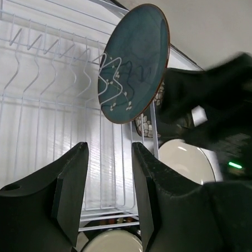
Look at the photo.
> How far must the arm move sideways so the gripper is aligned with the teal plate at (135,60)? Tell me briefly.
3.8 cm to the right, more or less.
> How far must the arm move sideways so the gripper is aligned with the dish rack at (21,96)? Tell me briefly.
16.9 cm to the left, more or less.
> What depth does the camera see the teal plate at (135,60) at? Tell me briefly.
Its depth is about 37.4 cm.
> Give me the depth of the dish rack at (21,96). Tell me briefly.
The dish rack at (21,96) sits about 39.7 cm away.
